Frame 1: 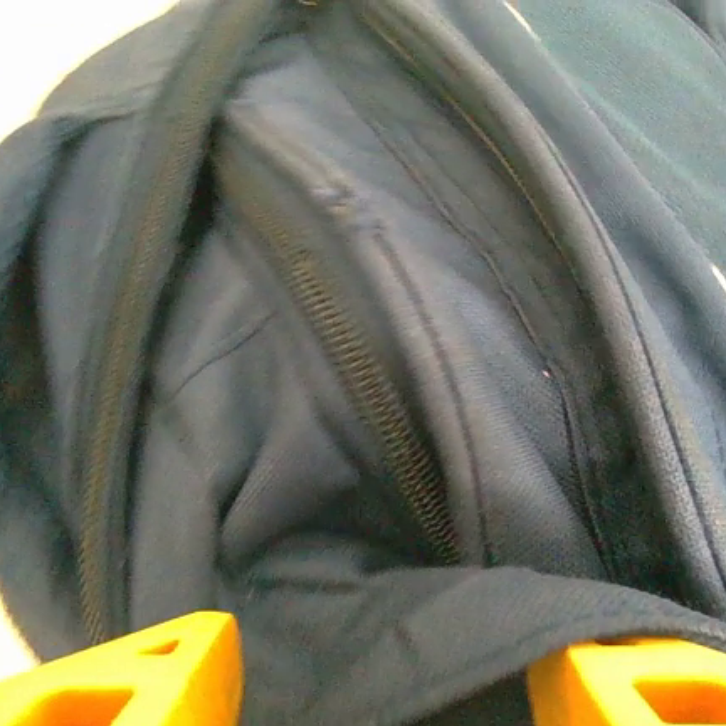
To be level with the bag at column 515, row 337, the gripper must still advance twenty-five millimetres.
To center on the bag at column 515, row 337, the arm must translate right.
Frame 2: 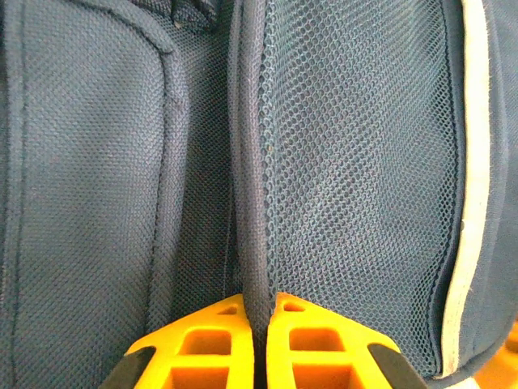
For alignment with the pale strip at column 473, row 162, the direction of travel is right.
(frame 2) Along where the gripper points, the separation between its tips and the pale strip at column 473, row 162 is forty-nine millimetres.
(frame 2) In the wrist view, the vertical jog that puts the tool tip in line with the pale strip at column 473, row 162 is twenty-eight millimetres up.
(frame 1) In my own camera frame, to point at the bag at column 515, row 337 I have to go up.
